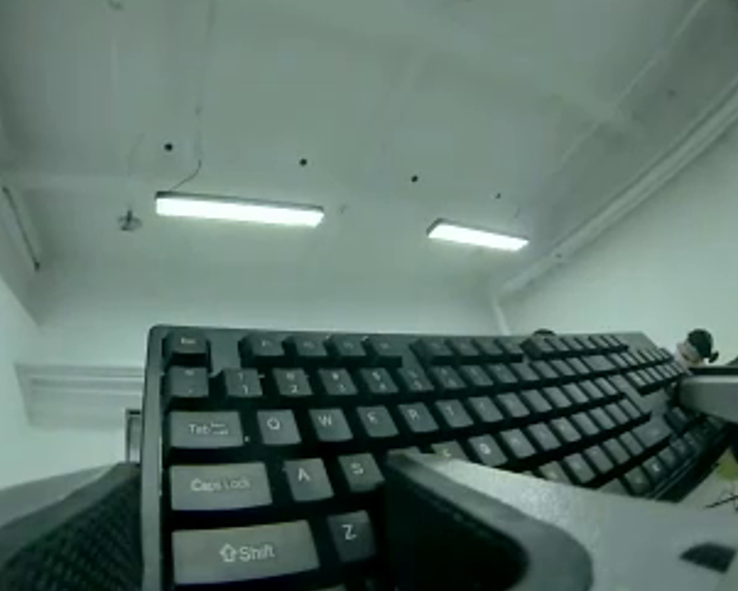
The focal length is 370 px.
Question: At what distance from the camera does the point at [40, 445] appear?
Answer: 2.03 m

Question: Who's closer to the camera, the point at [528, 172] or the point at [170, 317]?
Answer: the point at [170, 317]

Question: Depth to the point at [528, 187], please.
Answer: 3.67 m

Question: Estimate the camera's range to the point at [216, 170].
Answer: 2.53 m

Question: Is the point at [572, 143] at less than 5 m from the camera? (yes/no)
Answer: yes

Question: How far is the point at [1, 40] from me, looking through this camera?
Answer: 1.16 m

Question: So how far is the point at [528, 172] from the point at [40, 445]?
Answer: 4.91 m

